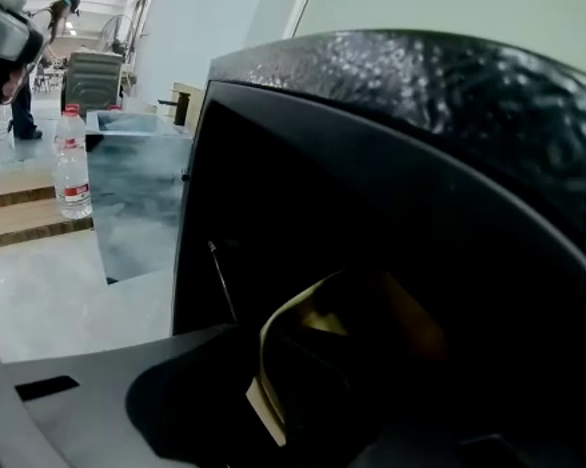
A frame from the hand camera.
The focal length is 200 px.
- true distance the surface at column 78, row 171 to the surface at column 80, row 255 (cm): 53
- distance from camera to the surface at column 96, row 294 (cm): 77
- the surface at column 102, row 68 depth value (cm): 95
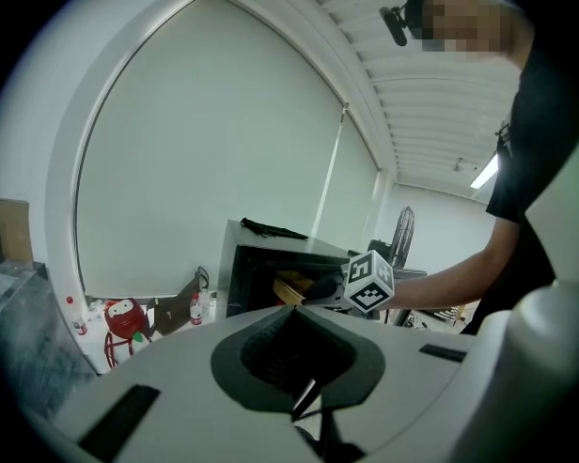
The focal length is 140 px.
- true distance the container @ column 290, row 290 to the fridge @ column 247, row 274 (cm): 17
- distance from camera to the container @ column 290, row 290 (cm): 35
- the fridge @ column 247, row 274 depth value (cm): 22
